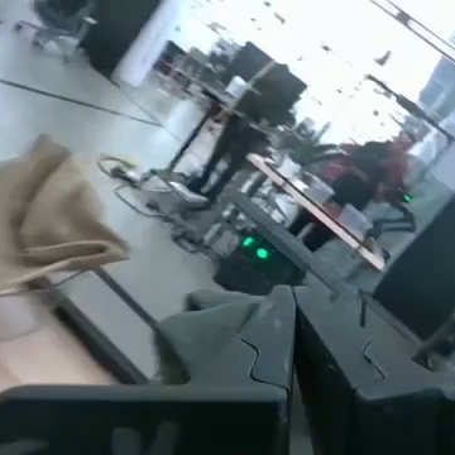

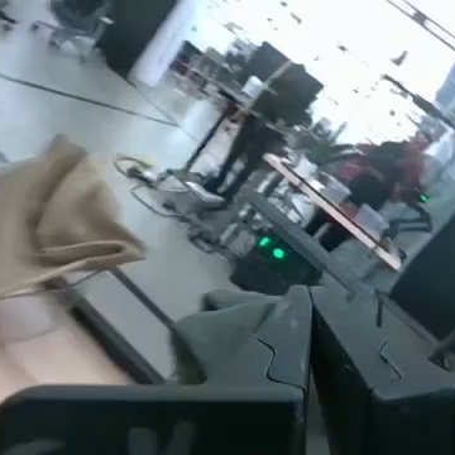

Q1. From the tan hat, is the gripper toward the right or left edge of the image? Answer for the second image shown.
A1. Right.

